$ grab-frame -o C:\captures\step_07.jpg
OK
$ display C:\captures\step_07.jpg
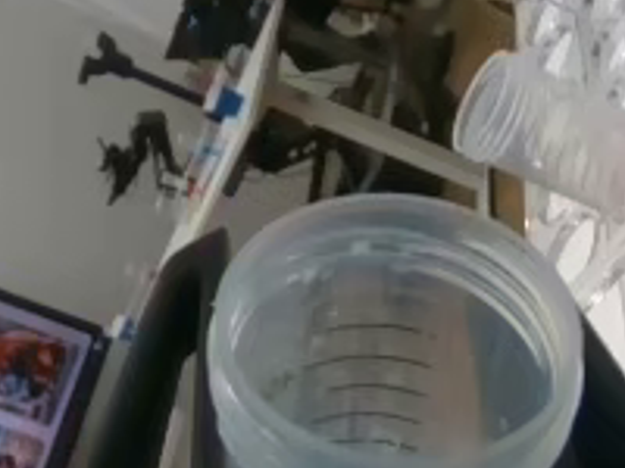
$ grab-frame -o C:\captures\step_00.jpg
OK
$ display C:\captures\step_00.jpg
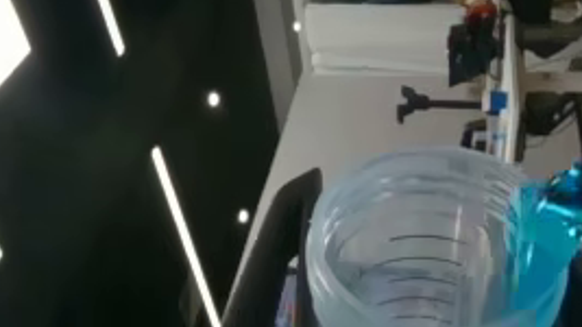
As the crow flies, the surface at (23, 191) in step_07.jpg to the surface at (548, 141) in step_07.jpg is 3.95 m.
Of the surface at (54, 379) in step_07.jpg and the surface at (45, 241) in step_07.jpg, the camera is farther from the surface at (45, 241) in step_07.jpg.
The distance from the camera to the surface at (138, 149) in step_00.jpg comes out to 4.48 m.
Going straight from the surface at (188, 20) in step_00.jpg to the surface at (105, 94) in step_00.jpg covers 0.95 m.
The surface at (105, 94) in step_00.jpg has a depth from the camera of 4.27 m.
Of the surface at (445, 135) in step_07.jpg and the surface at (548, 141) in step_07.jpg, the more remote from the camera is the surface at (445, 135) in step_07.jpg.
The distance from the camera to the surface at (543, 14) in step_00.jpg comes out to 3.44 m.
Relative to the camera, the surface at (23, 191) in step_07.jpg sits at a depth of 4.04 m.
